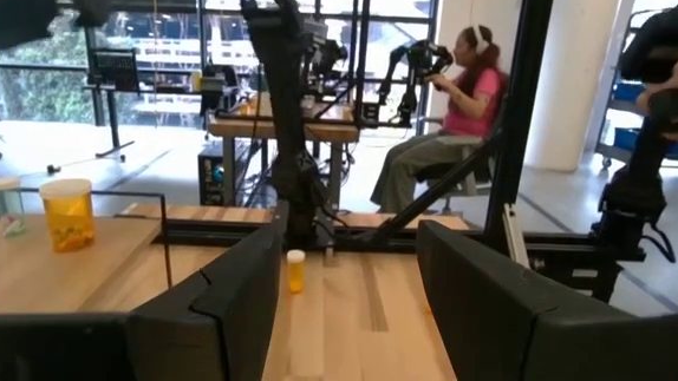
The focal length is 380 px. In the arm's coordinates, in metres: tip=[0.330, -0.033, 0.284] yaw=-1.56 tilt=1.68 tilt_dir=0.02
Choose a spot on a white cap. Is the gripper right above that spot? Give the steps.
White cap: at (4, 184)
Going straight down, the gripper lands: below the picture
Gap right in the picture ≈ -0.333 m
Gap up in the picture ≈ 0.278 m
Picture right, in the arm's axes = (cos(yaw), sin(yaw)) = (cos(-1.56), sin(-1.56)) = (0.011, -1.000)
Picture up, in the arm's axes = (-sin(yaw), cos(yaw)) = (1.000, 0.011)
Move = gap right × picture right + gap up × picture up = -0.333 × (0.011, -1.000) + 0.278 × (1.000, 0.011) = (0.274, 0.336) m
New position = tip + move = (0.330, -0.033) + (0.274, 0.336) = (0.604, 0.303) m
Distance to move = √(0.274² + 0.336²) = 0.434 m
Lined up (within 0.02 m)? 0.434 ≥ 0.02, so no
